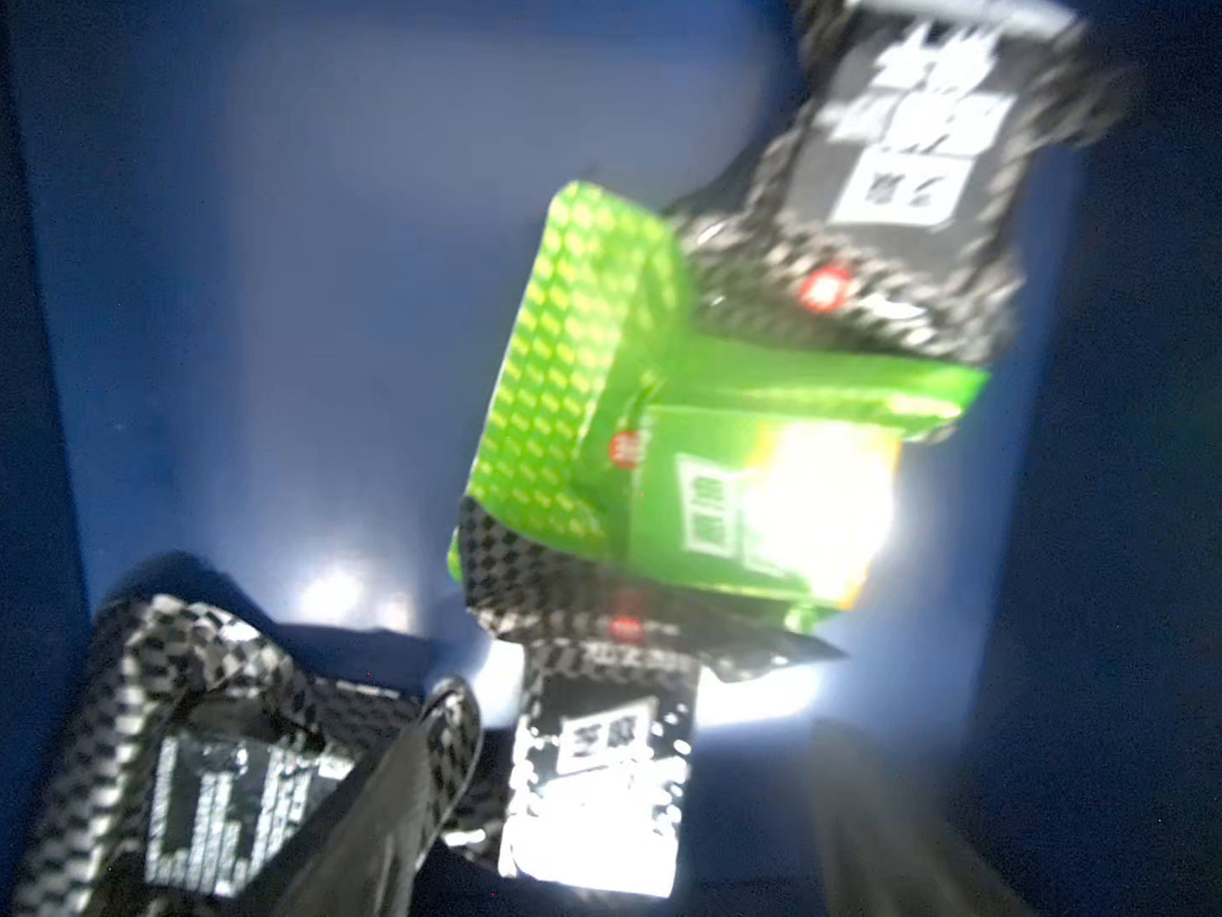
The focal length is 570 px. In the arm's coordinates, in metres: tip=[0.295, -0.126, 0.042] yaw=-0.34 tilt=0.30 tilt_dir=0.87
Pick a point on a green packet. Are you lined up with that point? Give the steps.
Green packet: pixel (701, 472)
Going straight down, the gripper lands at: (619, 705)
Gap right in the image ≈ 0.013 m
Gap up in the image ≈ 0.041 m
Image right, in the arm's axes = (cos(yaw), sin(yaw)) = (cos(-0.34), sin(-0.34)) = (0.943, -0.333)
Image up, in the arm's axes = (-sin(yaw), cos(yaw)) = (0.333, 0.943)
Move = gap right · image right + gap up · image up = 0.013 · (0.943, -0.333) + 0.041 · (0.333, 0.943) = (0.026, 0.034) m
New position = tip + move = (0.295, -0.126) + (0.026, 0.034) = (0.321, -0.092) m
Length of the move = √(0.026² + 0.034²) = 0.043 m
Lined up (within 0.02 m)? 0.043 ≥ 0.02, so no
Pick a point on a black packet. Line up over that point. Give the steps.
Black packet: pixel (603, 771)
Going straight down, the gripper lands at: (619, 705)
Gap right in the image ≈ -0.003 m
Gap up in the image ≈ -0.012 m
Image right, in the arm's axes = (cos(yaw), sin(yaw)) = (cos(-0.34), sin(-0.34)) = (0.943, -0.333)
Image up, in the arm's axes = (-sin(yaw), cos(yaw)) = (0.333, 0.943)
Move = gap right · image right + gap up · image up = -0.003 · (0.943, -0.333) + (-0.012) · (0.333, 0.943) = (-0.007, -0.010) m
New position = tip + move = (0.295, -0.126) + (-0.007, -0.010) = (0.288, -0.136) m
Length of the move = √((-0.007)² + (-0.010)²) = 0.012 m
Already lined up (within 0.02 m)? 0.012 < 0.02, so yes
